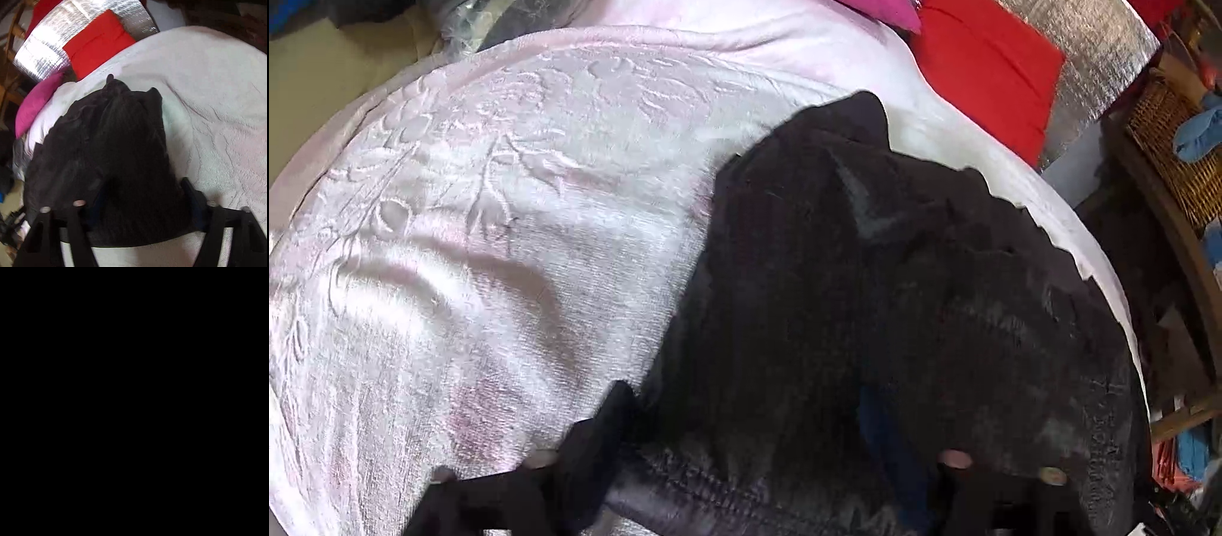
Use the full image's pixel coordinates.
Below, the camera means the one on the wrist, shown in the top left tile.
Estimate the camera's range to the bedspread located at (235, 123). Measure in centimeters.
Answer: approx. 11.2 centimeters
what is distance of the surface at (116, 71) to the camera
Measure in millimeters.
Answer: approx. 334 millimeters
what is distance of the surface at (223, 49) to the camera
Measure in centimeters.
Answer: approx. 17.9 centimeters
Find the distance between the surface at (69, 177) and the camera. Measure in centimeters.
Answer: approx. 13.2 centimeters
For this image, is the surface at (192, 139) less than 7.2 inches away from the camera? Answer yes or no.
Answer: yes
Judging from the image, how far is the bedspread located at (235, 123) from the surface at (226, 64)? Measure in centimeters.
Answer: approx. 13.6 centimeters
